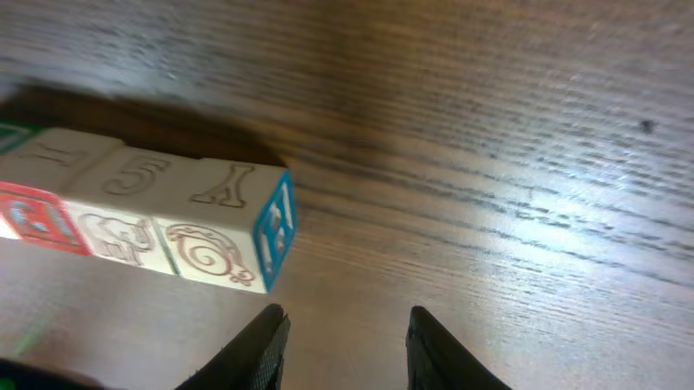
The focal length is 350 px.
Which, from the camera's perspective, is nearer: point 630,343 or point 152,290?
point 630,343

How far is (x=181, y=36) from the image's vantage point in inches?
3.78

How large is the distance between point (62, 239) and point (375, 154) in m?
0.109

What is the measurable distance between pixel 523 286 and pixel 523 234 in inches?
1.03

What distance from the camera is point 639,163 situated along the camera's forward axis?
90mm

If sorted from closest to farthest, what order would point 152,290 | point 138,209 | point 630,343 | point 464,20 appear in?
point 464,20
point 138,209
point 630,343
point 152,290

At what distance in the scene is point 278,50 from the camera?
0.304ft

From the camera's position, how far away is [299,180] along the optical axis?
11.9cm

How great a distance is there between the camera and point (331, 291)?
0.155 meters

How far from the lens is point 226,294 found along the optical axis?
17.6 cm

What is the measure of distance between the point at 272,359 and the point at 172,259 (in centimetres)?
5.0

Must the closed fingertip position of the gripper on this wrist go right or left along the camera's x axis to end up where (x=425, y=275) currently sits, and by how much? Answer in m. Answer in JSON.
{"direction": "right", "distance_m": 0.031}

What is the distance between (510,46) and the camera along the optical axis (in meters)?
0.080

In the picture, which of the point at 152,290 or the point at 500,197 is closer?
the point at 500,197

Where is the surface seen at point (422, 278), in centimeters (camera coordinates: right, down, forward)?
(3.0, 3.3, 13.6)

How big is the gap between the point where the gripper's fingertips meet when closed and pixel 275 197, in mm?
42

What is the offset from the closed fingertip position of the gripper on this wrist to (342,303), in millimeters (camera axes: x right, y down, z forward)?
(-1, 15, 63)

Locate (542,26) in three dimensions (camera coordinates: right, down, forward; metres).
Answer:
(0.043, -0.037, 0.076)

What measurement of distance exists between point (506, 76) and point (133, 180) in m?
0.109

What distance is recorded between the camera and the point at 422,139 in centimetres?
10.0

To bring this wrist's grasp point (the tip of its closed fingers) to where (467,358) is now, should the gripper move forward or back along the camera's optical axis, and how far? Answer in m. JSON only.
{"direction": "back", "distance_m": 0.030}

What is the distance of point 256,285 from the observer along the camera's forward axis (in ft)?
0.359

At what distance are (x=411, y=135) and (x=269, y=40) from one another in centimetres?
4.6

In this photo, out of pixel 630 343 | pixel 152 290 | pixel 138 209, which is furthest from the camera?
pixel 152 290

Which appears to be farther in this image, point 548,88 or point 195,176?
point 195,176

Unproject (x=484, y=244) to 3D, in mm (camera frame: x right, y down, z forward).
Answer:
(47, 17, 118)

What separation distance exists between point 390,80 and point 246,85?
41 millimetres
